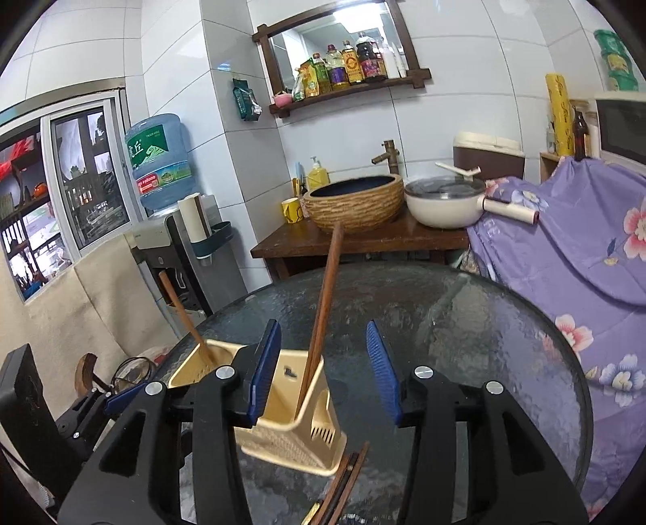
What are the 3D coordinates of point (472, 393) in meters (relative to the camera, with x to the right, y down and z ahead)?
(0.050, 0.043, 0.062)

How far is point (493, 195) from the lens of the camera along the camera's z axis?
0.608 m

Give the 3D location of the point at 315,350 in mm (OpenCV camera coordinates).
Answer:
(-5, 69, 183)

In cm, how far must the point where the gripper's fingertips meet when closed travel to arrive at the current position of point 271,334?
3.6

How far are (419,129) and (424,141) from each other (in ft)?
0.196

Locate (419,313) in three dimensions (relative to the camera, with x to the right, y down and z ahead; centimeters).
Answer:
(17.9, 9.7, 42.8)

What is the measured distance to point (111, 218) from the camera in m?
0.840

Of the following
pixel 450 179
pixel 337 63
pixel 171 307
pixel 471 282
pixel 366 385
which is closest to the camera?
pixel 366 385

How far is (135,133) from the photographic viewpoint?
0.668m

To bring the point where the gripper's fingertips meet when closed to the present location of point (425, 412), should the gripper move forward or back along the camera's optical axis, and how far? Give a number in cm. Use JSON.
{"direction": "back", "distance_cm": 7.3}

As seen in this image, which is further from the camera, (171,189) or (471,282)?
(171,189)

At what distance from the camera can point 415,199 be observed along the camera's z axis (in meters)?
0.710

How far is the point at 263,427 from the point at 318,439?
59mm

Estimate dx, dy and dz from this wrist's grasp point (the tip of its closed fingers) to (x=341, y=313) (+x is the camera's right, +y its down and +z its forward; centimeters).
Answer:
(3.7, 6.8, 35.8)

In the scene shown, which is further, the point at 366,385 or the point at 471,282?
the point at 471,282

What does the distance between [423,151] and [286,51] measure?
86.2 cm

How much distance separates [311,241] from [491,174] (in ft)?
2.328

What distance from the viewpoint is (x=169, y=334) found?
3.482 feet

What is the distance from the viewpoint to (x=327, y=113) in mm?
1037

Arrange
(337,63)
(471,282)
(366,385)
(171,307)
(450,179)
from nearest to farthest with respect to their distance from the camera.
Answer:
(366,385) → (471,282) → (450,179) → (337,63) → (171,307)

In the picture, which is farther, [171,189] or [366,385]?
[171,189]

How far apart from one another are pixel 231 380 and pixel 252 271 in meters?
1.083

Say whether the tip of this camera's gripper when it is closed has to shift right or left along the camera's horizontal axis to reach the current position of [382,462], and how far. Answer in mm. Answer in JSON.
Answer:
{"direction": "right", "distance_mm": 68}

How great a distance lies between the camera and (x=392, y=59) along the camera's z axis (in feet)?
2.458

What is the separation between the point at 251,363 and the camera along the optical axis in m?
0.080

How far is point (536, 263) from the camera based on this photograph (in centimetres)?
48.4

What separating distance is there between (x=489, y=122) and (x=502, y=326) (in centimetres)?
95.7
